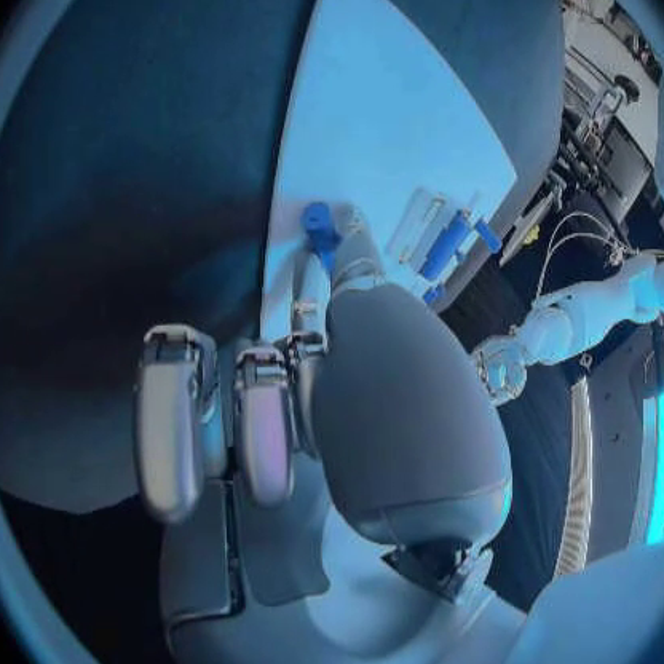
Is distance camera to the white task board at <387, 114> smaller than 0.055 m? no
Kindly provide the distance between the spot at <481, 107> and the white task board at <387, 114>. [m] No need to be exact. Just the number. 0.10
In terms of depth, which comes first from the camera: the spot at <473, 107> or the spot at <351, 122>? spot at <351, 122>
Tell me how far into the scene the spot at <342, 77> sits, measured from the camera. [m] No need to be exact. Just the number. 0.06
At what distance from the camera does the spot at <318, 181> appear? [m] No need to be exact. Just the number. 0.09
What depth does the camera see the spot at <221, 302> at? [m] No need to be exact. Just the number. 0.11
How far off is the spot at <481, 107> from whoever took this picture? [m] No need to be exact. Just the number. 0.10
